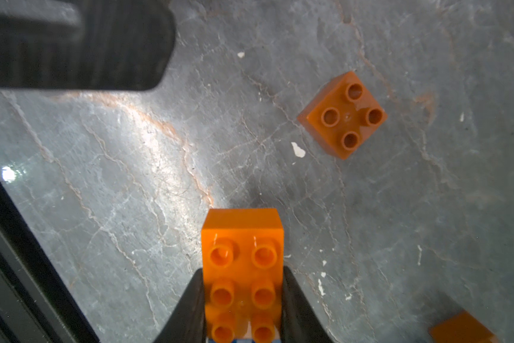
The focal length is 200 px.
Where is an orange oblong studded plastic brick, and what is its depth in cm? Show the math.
Location: (241, 249)
Endpoints: (203, 275), (282, 275)
Size in the image = 282 - 203 = 79 px
True size ≈ 3.1 cm
Depth = focal length · true size / size in the image = 200 · 3.1 / 79 = 7.8 cm
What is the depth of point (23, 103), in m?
0.121
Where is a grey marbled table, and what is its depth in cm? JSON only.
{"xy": [410, 217], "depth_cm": 13.9}
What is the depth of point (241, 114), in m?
0.124
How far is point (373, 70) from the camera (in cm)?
12.0
